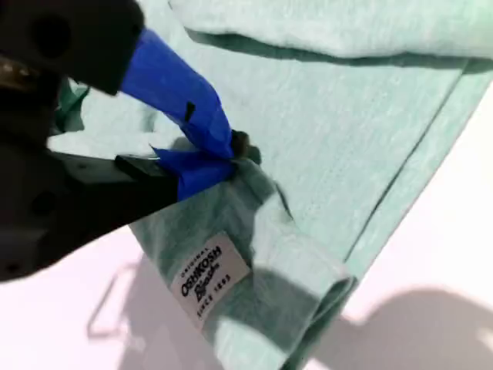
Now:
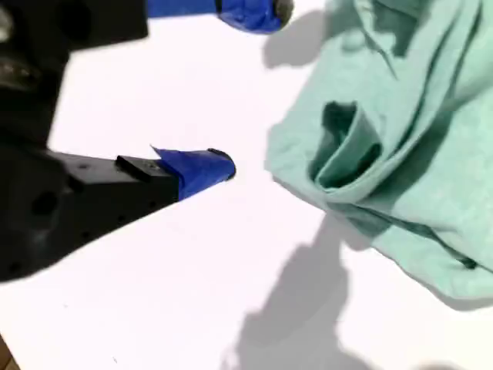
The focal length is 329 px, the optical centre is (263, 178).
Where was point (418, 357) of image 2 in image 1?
out of view
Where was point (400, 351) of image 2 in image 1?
out of view
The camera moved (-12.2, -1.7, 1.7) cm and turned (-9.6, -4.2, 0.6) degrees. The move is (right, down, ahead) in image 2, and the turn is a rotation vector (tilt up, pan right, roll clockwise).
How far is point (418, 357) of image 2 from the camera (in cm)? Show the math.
Same point in image 1: out of view, so can't triangulate
Depth ≈ 15.0 cm
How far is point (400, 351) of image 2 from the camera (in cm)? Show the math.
Same point in image 1: out of view, so can't triangulate
Depth ≈ 15.4 cm
